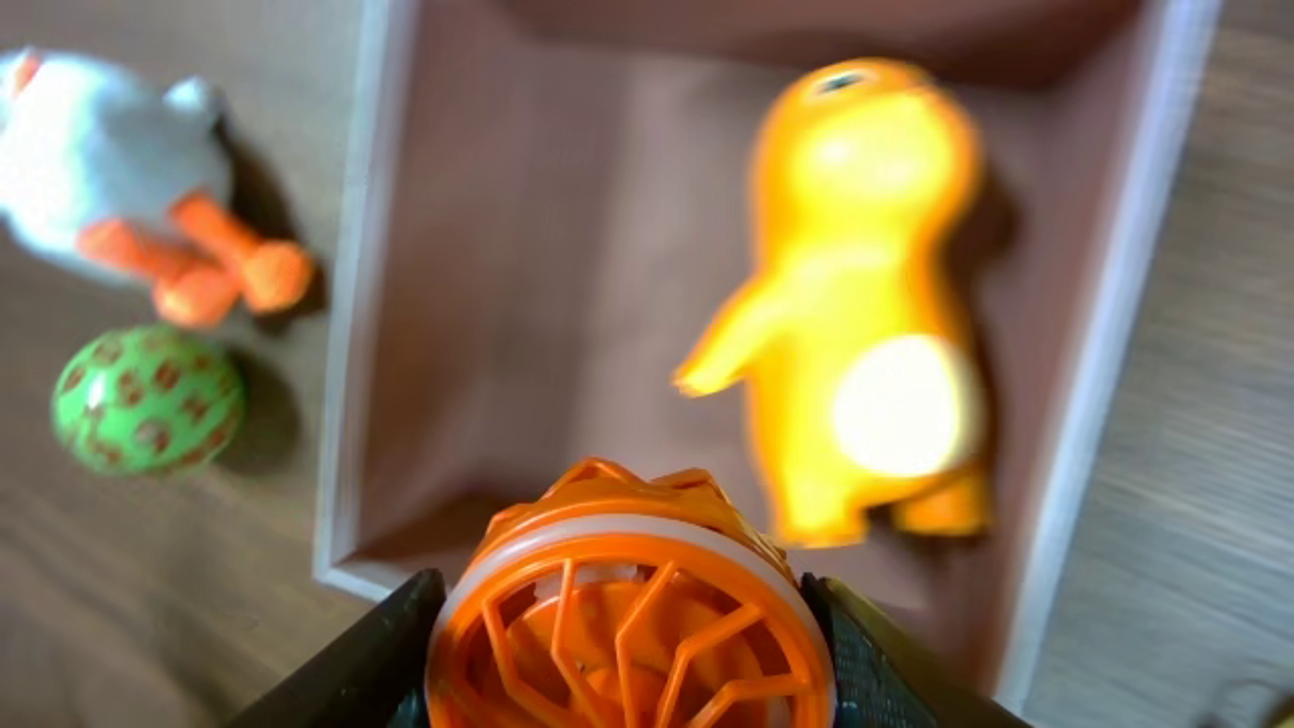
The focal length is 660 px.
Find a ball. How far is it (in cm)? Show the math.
Position in the image: (150, 405)
Edge pixels: (148, 326), (148, 472)
Size in pixels = 472 - 326 = 146 px
Real size ≈ 6.0 cm
Distance from the camera = focal length * real size / size in pixels = 660 * 6.0 / 146 = 27.1 cm
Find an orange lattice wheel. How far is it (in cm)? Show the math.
Position in the image: (627, 619)
Edge pixels: (449, 594), (797, 594)
Size in pixels = 797 - 449 = 348 px
Real size ≈ 4.4 cm
Distance from the camera = focal length * real size / size in pixels = 660 * 4.4 / 348 = 8.3 cm
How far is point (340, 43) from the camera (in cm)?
28.5
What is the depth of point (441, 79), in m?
0.201
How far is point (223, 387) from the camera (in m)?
0.280
